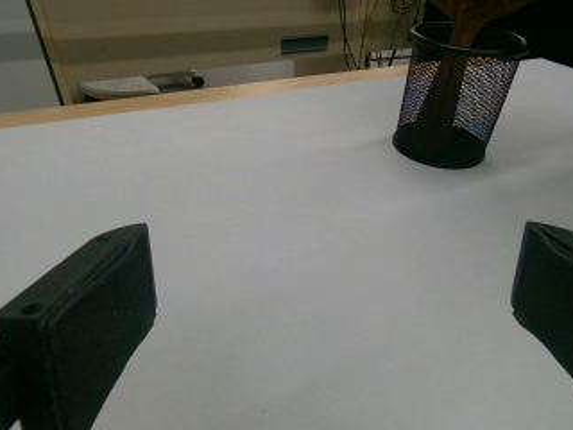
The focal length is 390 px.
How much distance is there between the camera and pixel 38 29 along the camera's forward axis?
1133mm

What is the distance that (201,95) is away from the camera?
0.475 m

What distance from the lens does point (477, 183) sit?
31.2 cm

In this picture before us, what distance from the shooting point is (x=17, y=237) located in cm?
24.2

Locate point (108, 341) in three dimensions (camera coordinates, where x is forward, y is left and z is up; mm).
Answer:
(71, 33, -23)

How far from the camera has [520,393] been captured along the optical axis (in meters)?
0.171

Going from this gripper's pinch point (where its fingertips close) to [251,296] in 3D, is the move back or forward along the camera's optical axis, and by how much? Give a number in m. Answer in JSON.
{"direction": "forward", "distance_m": 0.098}

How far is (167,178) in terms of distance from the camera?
0.994 feet

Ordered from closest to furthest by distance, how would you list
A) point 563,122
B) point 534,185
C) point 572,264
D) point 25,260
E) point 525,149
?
1. point 572,264
2. point 25,260
3. point 534,185
4. point 525,149
5. point 563,122

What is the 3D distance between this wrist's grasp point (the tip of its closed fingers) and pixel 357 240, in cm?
14.2

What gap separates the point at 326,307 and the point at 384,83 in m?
0.382

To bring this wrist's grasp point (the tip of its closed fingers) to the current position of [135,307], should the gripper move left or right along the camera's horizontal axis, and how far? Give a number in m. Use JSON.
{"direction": "left", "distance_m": 0.042}

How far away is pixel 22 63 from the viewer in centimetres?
115.1

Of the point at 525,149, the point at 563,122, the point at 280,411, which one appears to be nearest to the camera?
the point at 280,411

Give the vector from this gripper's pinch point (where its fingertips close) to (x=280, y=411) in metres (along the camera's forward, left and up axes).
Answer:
(0.049, 0.013, -0.075)

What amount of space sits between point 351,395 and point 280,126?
27.5 centimetres

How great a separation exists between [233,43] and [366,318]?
4.744 feet

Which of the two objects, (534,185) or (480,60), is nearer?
(480,60)

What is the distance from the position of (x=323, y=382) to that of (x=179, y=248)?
119mm

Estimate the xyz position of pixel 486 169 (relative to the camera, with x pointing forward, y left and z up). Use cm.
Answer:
(33.0, -17.1, 3.9)

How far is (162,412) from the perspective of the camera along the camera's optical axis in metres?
0.161

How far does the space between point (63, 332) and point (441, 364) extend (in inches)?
6.73

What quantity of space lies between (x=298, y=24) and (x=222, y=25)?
29.6cm

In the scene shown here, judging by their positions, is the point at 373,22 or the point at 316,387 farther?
the point at 373,22

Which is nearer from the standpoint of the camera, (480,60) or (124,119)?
(480,60)

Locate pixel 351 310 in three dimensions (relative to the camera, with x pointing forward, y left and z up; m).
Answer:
(0.205, -0.035, -0.051)

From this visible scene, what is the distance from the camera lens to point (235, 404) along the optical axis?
0.164m
